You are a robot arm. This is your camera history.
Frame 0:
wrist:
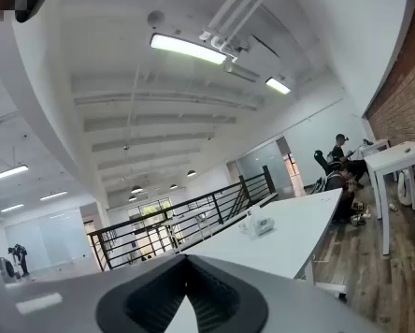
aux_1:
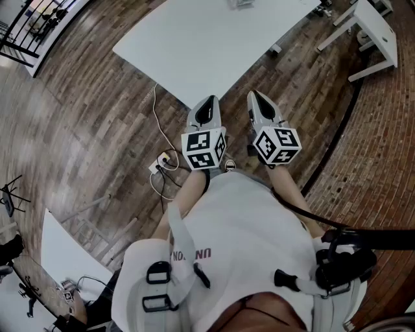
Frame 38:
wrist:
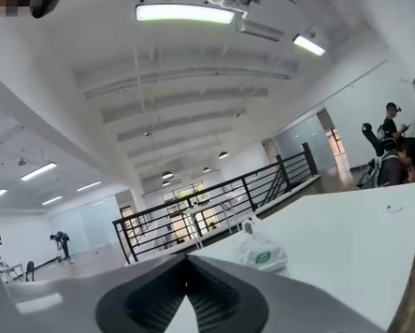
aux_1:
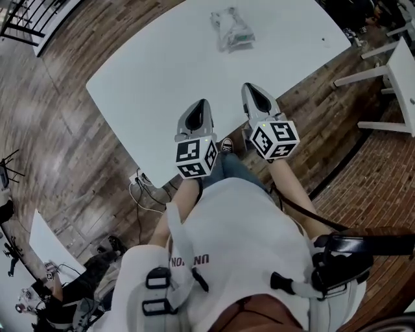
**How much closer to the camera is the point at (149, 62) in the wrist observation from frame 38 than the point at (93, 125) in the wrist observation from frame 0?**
0.54m.

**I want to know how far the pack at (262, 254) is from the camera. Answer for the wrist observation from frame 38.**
Approximately 0.25m.

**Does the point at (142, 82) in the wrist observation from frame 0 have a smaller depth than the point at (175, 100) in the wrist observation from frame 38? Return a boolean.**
True

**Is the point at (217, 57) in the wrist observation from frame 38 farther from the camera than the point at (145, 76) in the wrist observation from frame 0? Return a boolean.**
True

